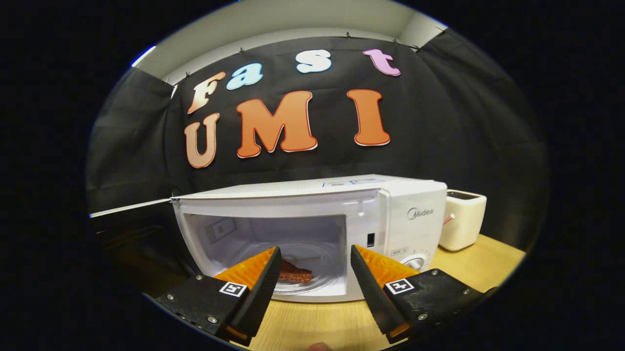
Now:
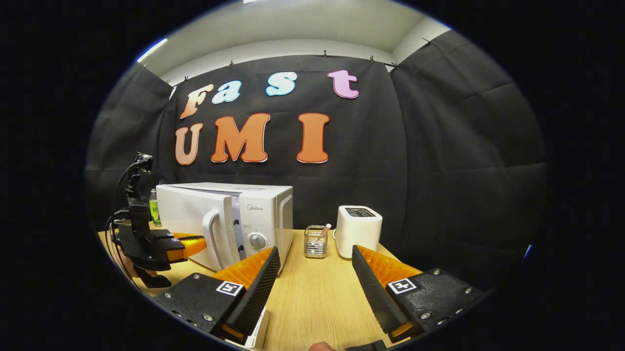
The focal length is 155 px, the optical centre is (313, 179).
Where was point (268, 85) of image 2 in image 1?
[298, 62]
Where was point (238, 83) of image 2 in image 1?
[257, 65]
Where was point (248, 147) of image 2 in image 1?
[289, 133]
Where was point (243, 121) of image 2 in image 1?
[275, 102]
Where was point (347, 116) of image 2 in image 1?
[397, 93]
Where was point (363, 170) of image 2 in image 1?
[427, 152]
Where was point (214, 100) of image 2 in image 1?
[229, 86]
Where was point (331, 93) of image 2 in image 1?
[374, 70]
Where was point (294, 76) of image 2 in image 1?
[326, 53]
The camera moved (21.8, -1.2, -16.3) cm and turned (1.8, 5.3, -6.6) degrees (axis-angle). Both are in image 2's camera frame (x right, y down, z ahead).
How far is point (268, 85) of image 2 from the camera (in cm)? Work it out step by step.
Same point in image 1: (298, 62)
Lens distortion: too large to triangulate
Depth by eye ≈ 75.5 cm
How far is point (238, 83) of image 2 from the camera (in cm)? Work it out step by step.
Same point in image 1: (257, 65)
Lens distortion: too large to triangulate
Depth by eye ≈ 75.5 cm
